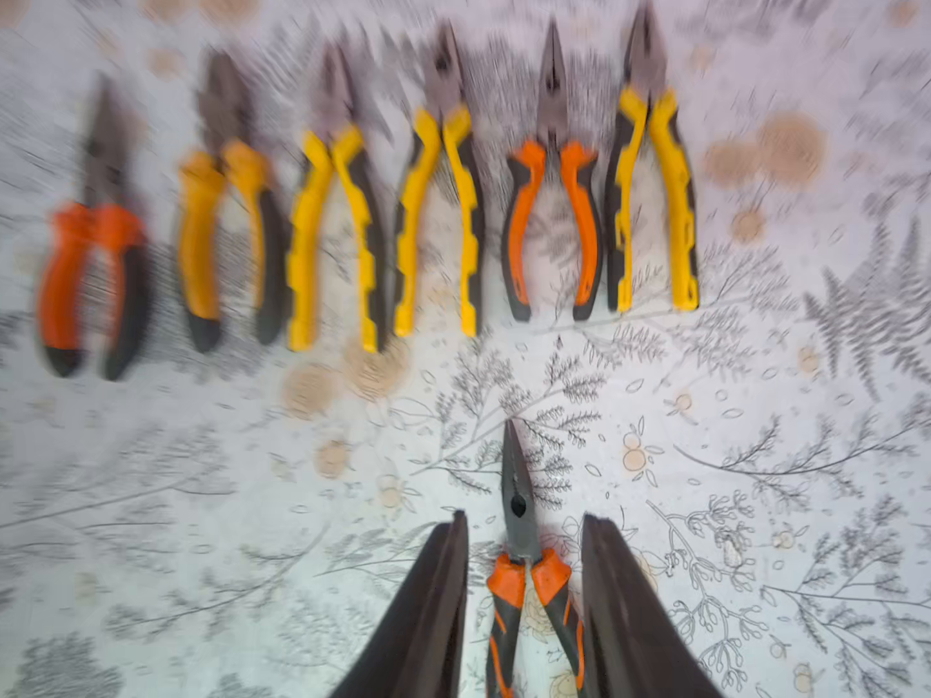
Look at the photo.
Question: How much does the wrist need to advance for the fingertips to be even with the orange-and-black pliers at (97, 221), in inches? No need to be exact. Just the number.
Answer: 7

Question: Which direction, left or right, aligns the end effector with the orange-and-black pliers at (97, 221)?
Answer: left

